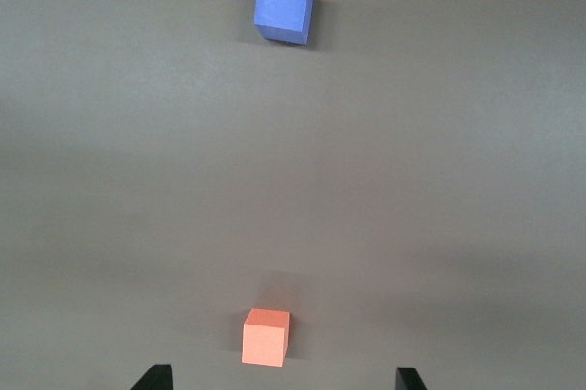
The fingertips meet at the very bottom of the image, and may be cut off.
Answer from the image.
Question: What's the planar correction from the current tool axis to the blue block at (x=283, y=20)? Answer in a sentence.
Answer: To line the gripper up with the blue block at (x=283, y=20) in its own frame, it should move 0.021 m to the left and 0.282 m up.

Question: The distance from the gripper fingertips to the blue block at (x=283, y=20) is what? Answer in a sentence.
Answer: The distance separating the blue block at (x=283, y=20) from the fingertips is 0.426 m.

